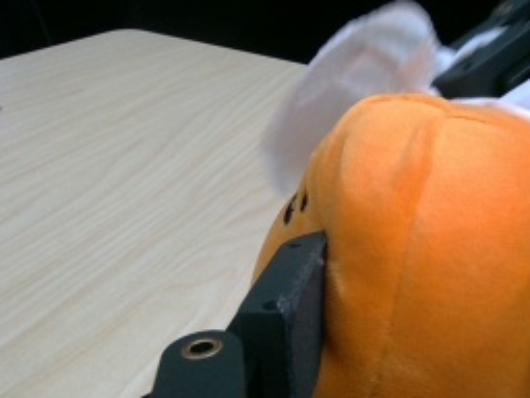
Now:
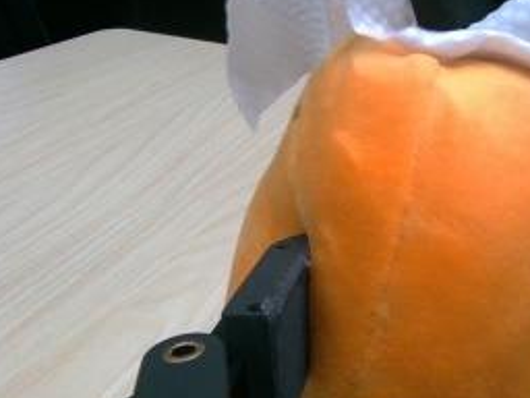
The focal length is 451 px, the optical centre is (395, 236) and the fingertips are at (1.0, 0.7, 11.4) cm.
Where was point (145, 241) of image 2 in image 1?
[173, 233]
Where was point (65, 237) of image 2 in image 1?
[96, 226]
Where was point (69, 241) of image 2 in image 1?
[100, 230]
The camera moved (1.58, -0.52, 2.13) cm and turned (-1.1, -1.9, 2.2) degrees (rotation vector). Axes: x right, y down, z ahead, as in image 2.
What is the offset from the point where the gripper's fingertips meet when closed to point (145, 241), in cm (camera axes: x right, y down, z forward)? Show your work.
Match in image 1: (173, 233)
Lens distortion: small
With the camera's turn undone = (173, 233) rotated by (1.1, 1.9, -2.2) degrees = (191, 233)
Disparity in x = 191 − 145 = 46 px
Pixels from centre = 191 − 395 = -204 px
Depth = (focal length × move right − pixels from centre × move ahead) ÷ disparity = (451 × 1.58 − (-204) × 2.13) ÷ 46 = (712.58 − (-434.52)) ÷ 46 = 1147.1 ÷ 46 = 24.9 cm
Right of the camera = (x − centre x) × depth ÷ focal length = (145 − 395) × 24.9 ÷ 451 = -13.8 cm
Down from the camera = (y − centre y) × depth ÷ focal length = (241 − 236) × 24.9 ÷ 451 = 0.3 cm
From the fingertips = (right, down, depth) − fingertips = (-13.8, 0.3, 24.9) − (1.0, 0.7, 11.4) = (-14.8, -0.4, 13.5) cm
Would the fingertips close on that exact spot? no
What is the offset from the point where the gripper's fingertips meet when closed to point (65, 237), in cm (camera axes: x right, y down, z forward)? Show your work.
Match in image 1: (96, 226)
Lens distortion: small
With the camera's turn undone = (96, 226) rotated by (1.1, 1.9, -2.2) degrees = (117, 229)
Disparity in x = 117 − 65 = 52 px
Pixels from centre = 117 − 395 = -278 px
Depth = (focal length × move right − pixels from centre × move ahead) ÷ disparity = (451 × 1.58 − (-278) × 2.13) ÷ 52 = (712.58 − (-592.14)) ÷ 52 = 1304.72 ÷ 52 = 25.1 cm
Right of the camera ≈ -18.6 cm
Down from the camera ≈ 0.0 cm
From the fingertips = (right, down, depth) − fingertips = (-18.6, 0.0, 25.1) − (1.0, 0.7, 11.4) = (-19.6, -0.7, 13.7) cm
Would the fingertips close on that exact spot? no
